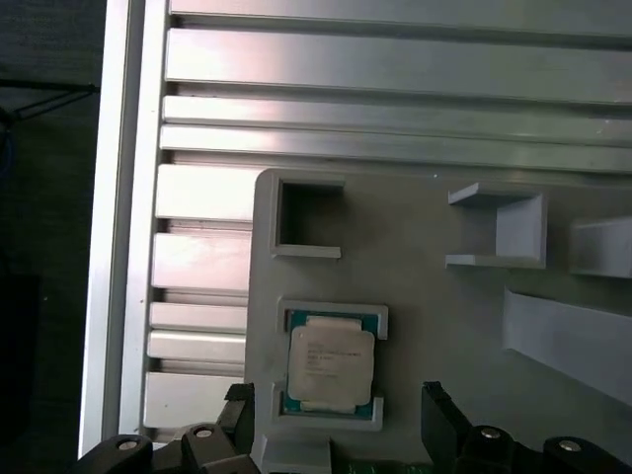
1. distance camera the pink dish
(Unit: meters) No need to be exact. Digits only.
not in this picture
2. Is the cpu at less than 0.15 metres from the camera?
no
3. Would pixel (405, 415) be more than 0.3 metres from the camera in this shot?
no
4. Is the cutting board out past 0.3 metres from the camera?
cutting board not visible
